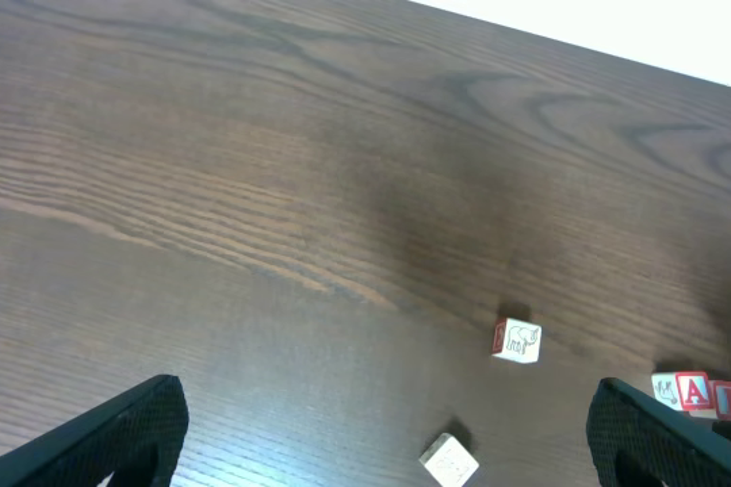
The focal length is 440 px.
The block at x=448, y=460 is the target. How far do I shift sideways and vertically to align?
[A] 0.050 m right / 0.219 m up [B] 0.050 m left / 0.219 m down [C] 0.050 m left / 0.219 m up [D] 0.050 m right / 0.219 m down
[D]
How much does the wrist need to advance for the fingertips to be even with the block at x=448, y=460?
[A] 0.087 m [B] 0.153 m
[B]
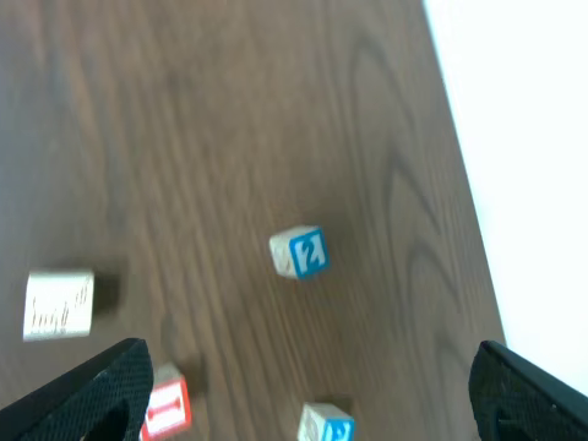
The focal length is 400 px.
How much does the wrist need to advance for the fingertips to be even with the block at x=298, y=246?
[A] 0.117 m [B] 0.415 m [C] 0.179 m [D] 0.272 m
[C]
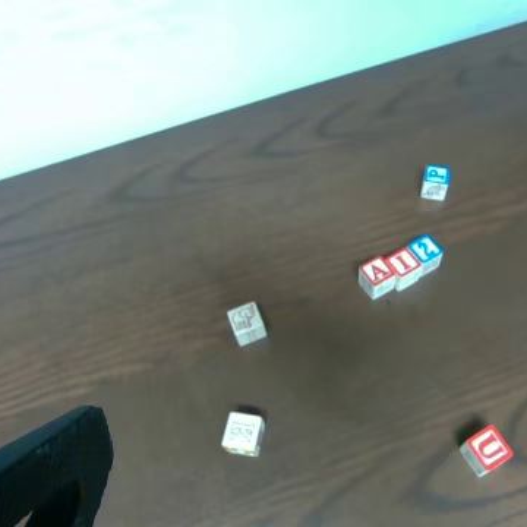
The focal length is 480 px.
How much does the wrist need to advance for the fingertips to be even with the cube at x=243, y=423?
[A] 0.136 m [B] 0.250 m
[B]
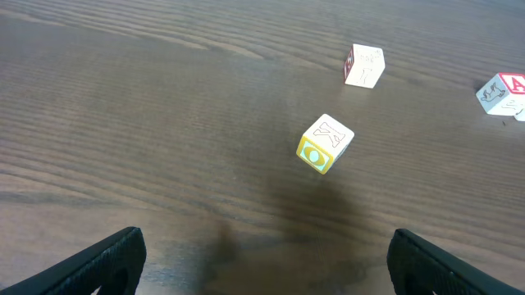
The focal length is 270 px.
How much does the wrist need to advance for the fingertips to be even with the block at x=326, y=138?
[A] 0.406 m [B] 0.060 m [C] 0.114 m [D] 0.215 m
[C]
